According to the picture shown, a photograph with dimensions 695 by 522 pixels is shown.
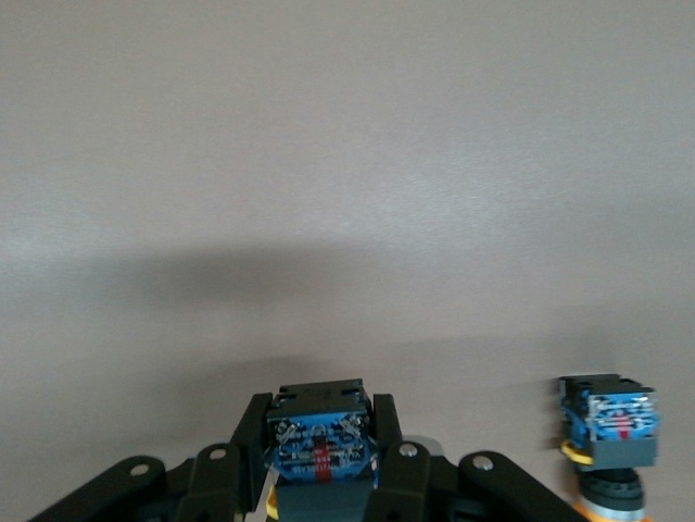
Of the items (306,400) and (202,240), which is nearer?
(306,400)

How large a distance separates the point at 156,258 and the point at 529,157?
0.662 ft

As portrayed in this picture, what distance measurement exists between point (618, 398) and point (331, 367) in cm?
14.2

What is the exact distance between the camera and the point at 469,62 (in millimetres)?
215

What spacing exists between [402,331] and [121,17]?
215mm

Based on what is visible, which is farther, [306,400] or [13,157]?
[13,157]

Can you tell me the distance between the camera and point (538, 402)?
0.23 meters

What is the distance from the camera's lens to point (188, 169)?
216mm

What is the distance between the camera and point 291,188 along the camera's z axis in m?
0.22

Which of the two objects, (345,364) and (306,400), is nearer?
(306,400)

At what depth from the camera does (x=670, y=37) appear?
0.712 feet

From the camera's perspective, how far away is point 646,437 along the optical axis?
20.1 centimetres

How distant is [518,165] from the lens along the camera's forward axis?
0.720 feet

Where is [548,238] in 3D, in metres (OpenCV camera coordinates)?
(0.106, -0.013, 0.222)

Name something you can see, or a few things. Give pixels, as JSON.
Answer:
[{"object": "yellow band", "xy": [578, 454]}]

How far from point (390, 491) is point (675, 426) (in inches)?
8.80

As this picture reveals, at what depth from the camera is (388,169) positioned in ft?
0.71

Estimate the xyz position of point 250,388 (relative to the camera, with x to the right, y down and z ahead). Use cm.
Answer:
(-5.3, 6.7, 22.4)
